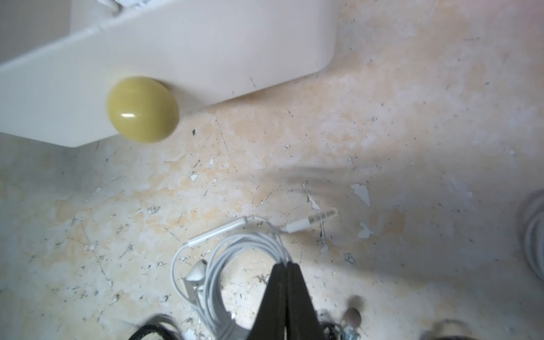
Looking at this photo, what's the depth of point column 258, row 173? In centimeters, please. That's 18.3 cm.
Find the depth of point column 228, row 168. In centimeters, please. Somewhere near 19.0 cm.
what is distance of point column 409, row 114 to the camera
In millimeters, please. 166 mm or so.
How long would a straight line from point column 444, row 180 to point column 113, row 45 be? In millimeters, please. About 215 mm, straight-line.
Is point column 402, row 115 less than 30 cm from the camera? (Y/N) Y
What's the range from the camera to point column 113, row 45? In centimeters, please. It's roughly 7.2 cm from the lens.
